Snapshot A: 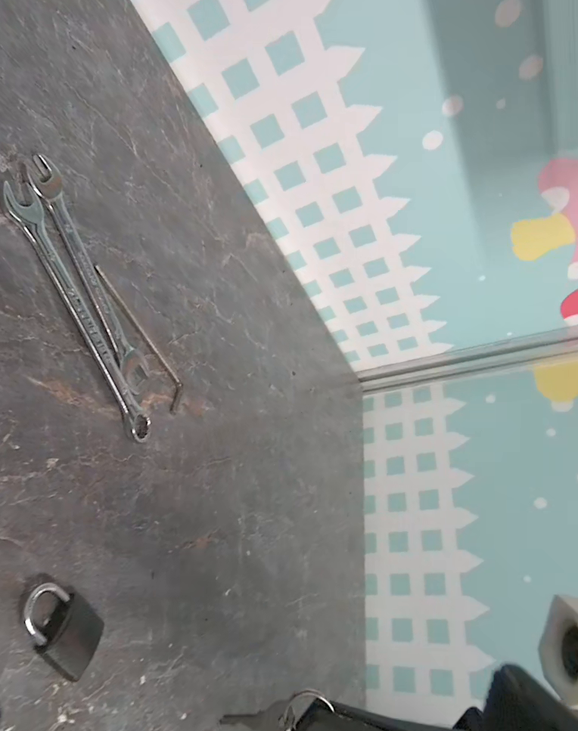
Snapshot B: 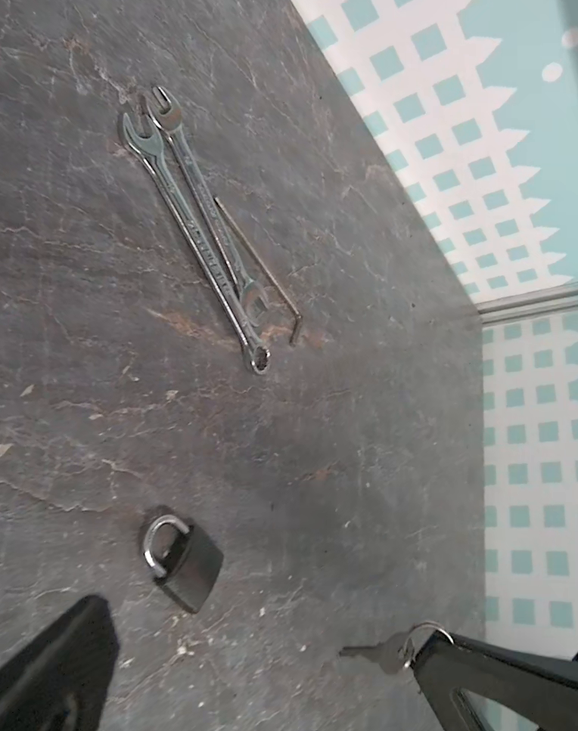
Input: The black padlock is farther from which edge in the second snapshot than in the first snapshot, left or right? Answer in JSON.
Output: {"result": "left"}
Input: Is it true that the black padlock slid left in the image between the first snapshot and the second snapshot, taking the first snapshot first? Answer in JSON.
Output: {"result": "no"}
